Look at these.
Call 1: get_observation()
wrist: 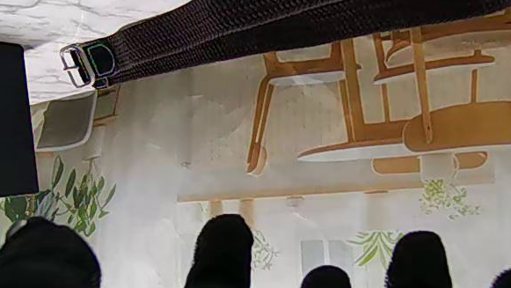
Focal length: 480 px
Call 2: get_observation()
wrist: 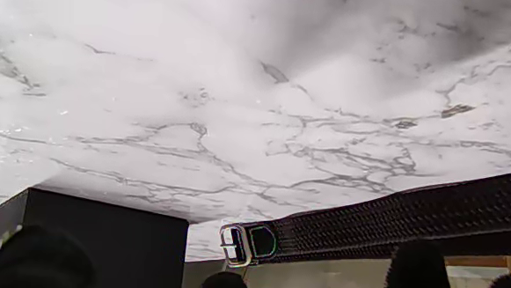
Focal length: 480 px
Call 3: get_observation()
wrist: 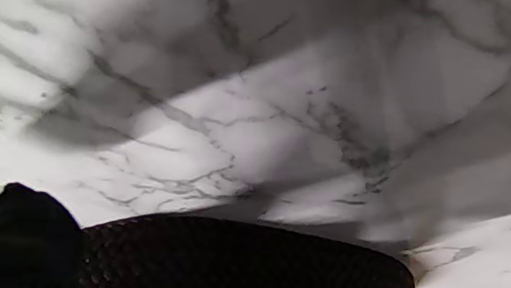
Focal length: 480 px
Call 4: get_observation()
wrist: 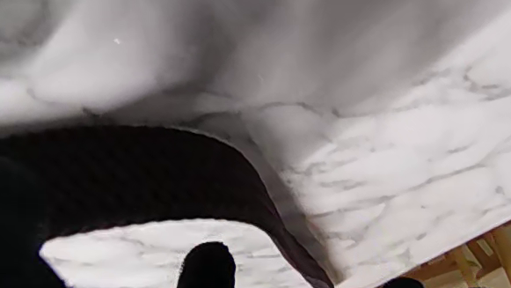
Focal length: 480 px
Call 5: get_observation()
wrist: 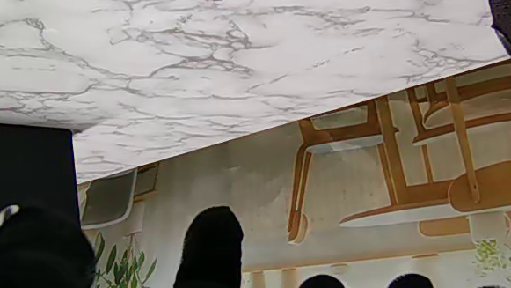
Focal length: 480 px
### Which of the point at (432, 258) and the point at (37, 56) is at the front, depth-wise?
The point at (37, 56)

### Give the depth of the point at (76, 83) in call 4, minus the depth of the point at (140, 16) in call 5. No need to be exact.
-15 centimetres

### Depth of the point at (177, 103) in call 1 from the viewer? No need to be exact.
~86 centimetres

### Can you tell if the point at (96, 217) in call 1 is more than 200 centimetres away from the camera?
No

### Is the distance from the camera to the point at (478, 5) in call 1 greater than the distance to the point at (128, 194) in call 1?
No

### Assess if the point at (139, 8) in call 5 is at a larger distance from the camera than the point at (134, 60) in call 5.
No

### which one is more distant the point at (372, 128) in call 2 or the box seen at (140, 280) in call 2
The box seen at (140, 280) in call 2

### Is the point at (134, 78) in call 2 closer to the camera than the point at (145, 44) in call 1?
Yes

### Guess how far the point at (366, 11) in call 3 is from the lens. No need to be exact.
~9 centimetres

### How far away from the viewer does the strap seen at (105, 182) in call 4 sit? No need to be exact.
~14 centimetres

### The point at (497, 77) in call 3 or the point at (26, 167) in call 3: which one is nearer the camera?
The point at (497, 77) in call 3

